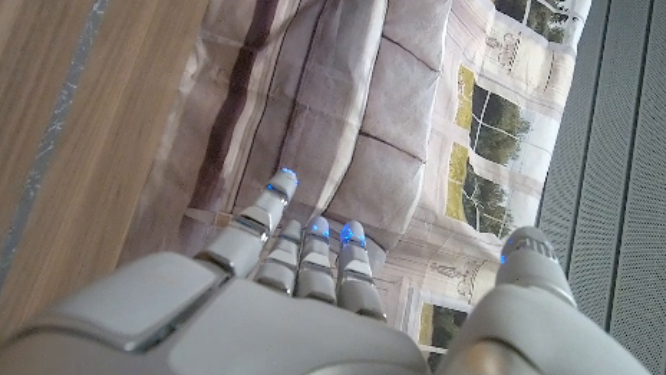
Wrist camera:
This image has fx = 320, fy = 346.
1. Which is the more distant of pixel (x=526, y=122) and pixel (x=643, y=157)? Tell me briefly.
For pixel (x=526, y=122) versus pixel (x=643, y=157), the deeper object is pixel (x=643, y=157).
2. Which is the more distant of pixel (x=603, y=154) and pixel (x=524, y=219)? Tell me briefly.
For pixel (x=603, y=154) versus pixel (x=524, y=219), the deeper object is pixel (x=603, y=154).
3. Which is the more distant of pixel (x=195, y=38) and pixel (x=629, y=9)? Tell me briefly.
For pixel (x=195, y=38) versus pixel (x=629, y=9), the deeper object is pixel (x=629, y=9).
